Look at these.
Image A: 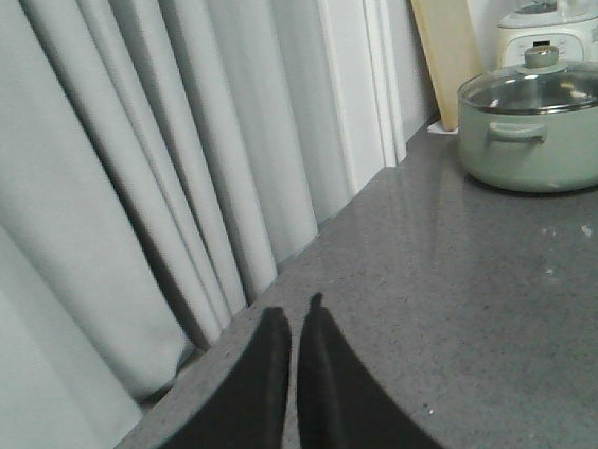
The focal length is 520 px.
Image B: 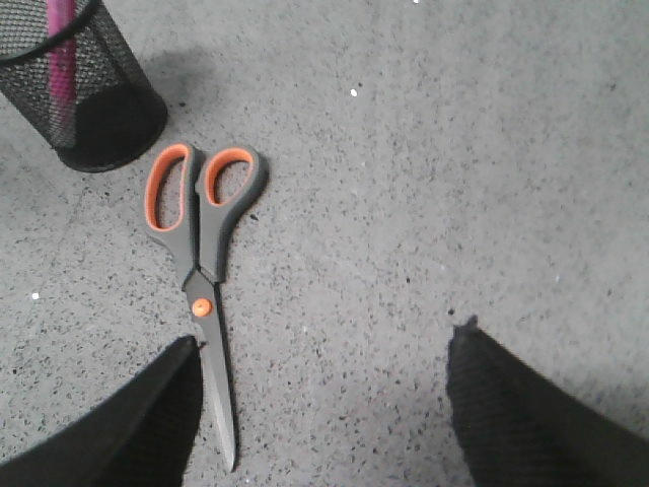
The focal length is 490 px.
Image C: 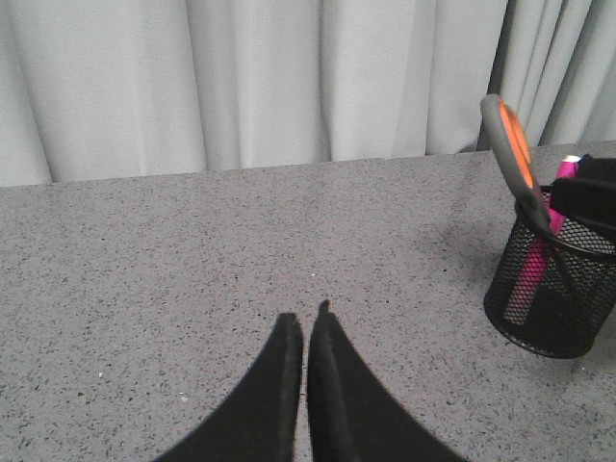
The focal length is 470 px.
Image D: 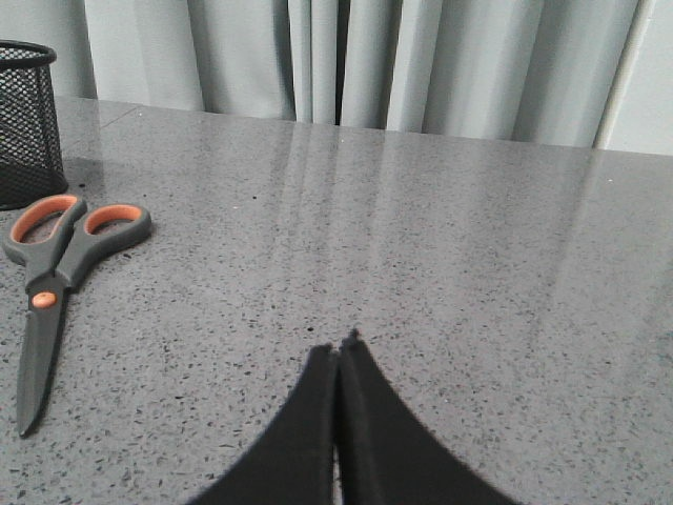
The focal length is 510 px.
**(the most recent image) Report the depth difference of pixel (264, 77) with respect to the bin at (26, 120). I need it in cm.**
31.6 centimeters

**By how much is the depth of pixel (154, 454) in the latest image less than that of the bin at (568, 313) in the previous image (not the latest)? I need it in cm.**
14.2 centimeters

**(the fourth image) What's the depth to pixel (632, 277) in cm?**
34.2 centimeters

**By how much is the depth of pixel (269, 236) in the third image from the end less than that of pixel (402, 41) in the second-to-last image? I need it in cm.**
22.7 centimeters

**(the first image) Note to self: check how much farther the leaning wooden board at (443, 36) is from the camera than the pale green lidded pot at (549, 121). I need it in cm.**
28.4 centimeters

